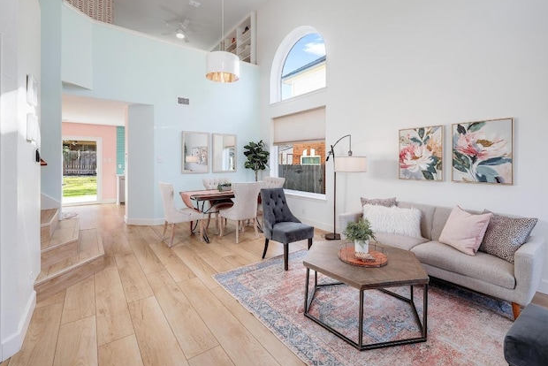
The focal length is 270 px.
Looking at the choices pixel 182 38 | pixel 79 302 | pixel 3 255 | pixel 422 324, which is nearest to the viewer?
pixel 3 255

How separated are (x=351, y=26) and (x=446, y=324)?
4396mm

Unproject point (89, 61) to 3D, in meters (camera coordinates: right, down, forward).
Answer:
(-3.16, -2.08, 4.62)

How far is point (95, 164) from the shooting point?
842 cm

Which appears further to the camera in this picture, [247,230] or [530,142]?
[247,230]

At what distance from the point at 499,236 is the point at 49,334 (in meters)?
3.87

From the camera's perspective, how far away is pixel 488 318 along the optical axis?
88.0 inches

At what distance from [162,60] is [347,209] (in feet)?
15.2

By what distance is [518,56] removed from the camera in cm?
282

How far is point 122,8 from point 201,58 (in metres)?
2.73

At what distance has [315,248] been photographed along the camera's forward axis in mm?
2565

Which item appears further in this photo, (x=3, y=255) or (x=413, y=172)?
(x=413, y=172)

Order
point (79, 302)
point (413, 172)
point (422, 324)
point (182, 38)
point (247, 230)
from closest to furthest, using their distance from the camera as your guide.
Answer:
point (422, 324)
point (79, 302)
point (413, 172)
point (247, 230)
point (182, 38)

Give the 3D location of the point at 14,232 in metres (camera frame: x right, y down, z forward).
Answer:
(-1.75, 0.33, 1.81)

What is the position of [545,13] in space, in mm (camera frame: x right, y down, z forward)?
(2669, -1661, 2648)

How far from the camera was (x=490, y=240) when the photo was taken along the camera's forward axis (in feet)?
8.39

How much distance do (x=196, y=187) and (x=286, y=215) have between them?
2.90 metres

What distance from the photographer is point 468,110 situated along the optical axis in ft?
10.4

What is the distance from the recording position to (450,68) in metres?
3.32

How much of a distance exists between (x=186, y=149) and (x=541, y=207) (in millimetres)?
5596

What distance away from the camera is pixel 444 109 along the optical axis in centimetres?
340

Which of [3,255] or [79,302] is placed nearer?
[3,255]

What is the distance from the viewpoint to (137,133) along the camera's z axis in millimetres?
5466
